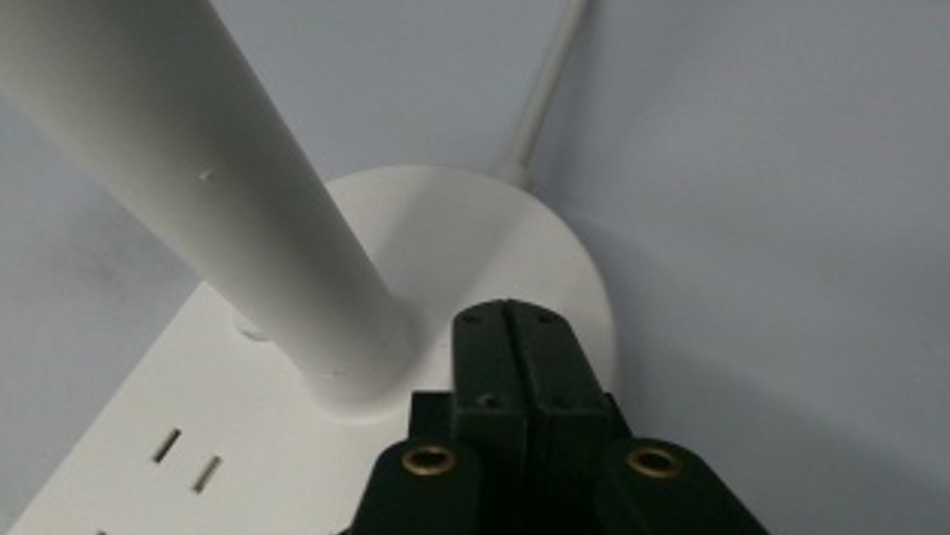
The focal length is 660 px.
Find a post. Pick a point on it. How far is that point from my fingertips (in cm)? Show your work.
Where the fingertips would meet: pixel (489, 355), depth ≈ 11.2 cm
Post: pixel (173, 155), depth ≈ 6.8 cm
Ahead = object depth - fingertip depth = 6.8 - 11.2 = -4.4 cm
Right of the fingertips ≈ -3.6 cm
Down from the fingertips ≈ -2.4 cm
Total distance = √(ahead² + right² + down²) = √((-4.4)² + (-3.6)² + (-2.4)²) = 6.2 cm
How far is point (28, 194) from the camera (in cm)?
23.1
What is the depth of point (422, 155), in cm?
19.1
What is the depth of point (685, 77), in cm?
18.1
